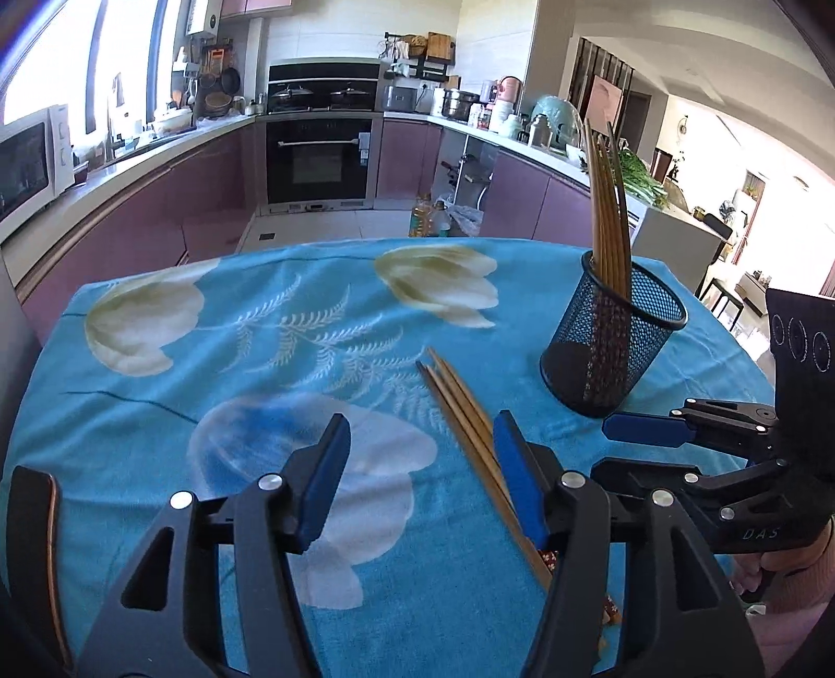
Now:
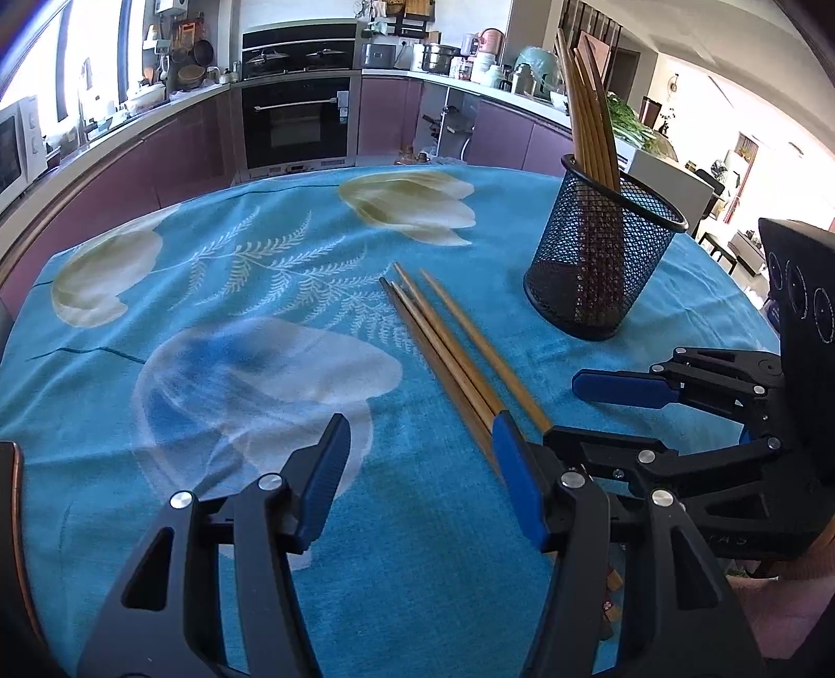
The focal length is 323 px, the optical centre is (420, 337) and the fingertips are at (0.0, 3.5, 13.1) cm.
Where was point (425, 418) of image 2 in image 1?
[456, 488]
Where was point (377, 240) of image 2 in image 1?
[411, 321]
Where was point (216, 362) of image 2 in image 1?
[271, 431]
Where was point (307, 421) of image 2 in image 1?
[358, 489]
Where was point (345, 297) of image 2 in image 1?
[385, 378]
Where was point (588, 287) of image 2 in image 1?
[597, 373]
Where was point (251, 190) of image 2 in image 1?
[290, 256]
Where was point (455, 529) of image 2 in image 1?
[478, 576]
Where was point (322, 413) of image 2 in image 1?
[371, 484]
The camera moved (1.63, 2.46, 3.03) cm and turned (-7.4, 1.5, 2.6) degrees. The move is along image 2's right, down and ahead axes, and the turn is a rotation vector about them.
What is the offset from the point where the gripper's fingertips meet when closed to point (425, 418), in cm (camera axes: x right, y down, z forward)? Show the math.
Same point in image 1: (456, 488)
Lens distortion: too large to triangulate
Depth by eye ≈ 14.3 cm
Right of the camera = (x - centre x) · depth / focal length = (425 - 420) · 14.3 / 323 = 0.2 cm
Down from the camera = (y - centre y) · depth / focal length = (418 - 337) · 14.3 / 323 = 3.6 cm
From the fingertips = (right, down, depth) - fingertips = (0.2, 3.6, 14.3) - (0.0, 3.5, 13.1) = (0.2, 0.1, 1.2) cm
Between the fingers? maybe
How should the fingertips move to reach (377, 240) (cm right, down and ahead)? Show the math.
Same point in image 1: (411, 321)
Lens distortion: too large to triangulate
Depth by eye ≈ 22.9 cm
Right of the camera ≈ -3.2 cm
Down from the camera ≈ -7.1 cm
From the fingertips = (right, down, depth) - fingertips = (-3.2, -7.1, 22.9) - (0.0, 3.5, 13.1) = (-3.2, -10.6, 9.8) cm
Between the fingers? no
